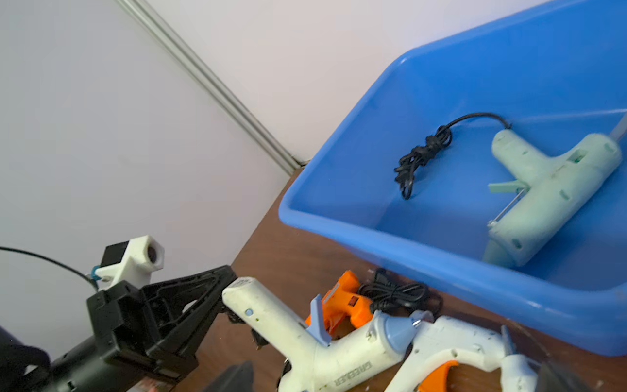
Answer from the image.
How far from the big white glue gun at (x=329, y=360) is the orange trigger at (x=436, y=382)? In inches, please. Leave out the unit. 4
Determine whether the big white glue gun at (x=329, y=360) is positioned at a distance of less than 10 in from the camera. No.
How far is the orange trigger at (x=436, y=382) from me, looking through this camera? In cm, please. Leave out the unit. 26
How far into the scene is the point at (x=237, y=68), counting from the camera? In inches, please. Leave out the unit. 29
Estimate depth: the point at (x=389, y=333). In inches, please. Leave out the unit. 11
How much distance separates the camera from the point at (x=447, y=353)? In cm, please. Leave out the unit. 26
